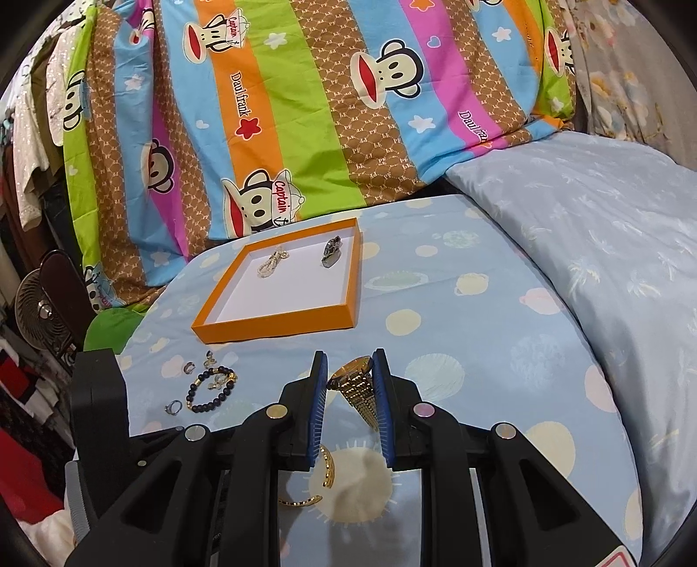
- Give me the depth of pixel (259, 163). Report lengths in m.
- I'd say 0.592 m.
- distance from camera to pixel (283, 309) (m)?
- 0.331 m, roughly.
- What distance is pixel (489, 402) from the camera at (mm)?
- I'd estimate 171 mm.
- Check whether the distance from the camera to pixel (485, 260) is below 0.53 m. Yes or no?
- yes
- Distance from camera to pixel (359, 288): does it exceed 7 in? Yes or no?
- yes
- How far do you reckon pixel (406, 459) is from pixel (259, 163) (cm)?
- Roughly 69.0 cm in a straight line.
